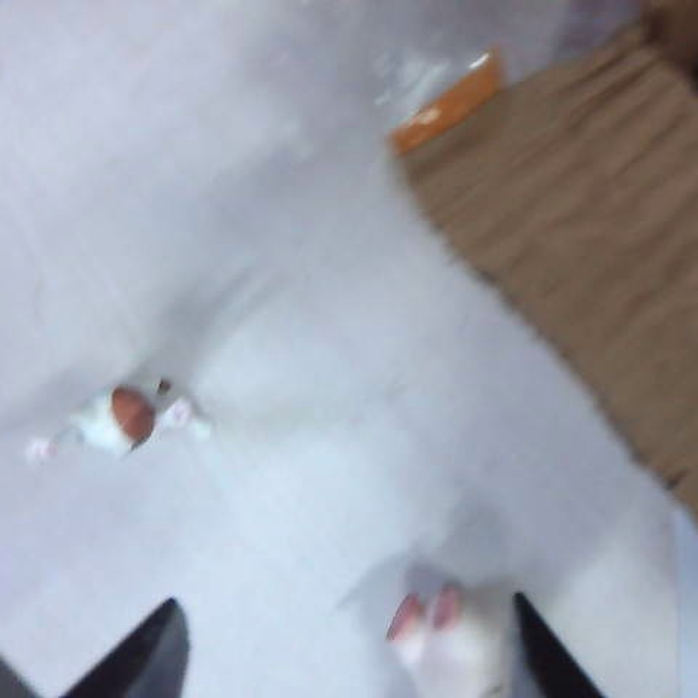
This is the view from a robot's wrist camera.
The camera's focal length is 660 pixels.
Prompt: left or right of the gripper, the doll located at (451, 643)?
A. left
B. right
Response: B

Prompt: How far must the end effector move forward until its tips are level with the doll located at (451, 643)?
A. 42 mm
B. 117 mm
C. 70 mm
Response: C

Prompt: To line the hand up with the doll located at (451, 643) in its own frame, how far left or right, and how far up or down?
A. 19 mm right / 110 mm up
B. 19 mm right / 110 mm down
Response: B

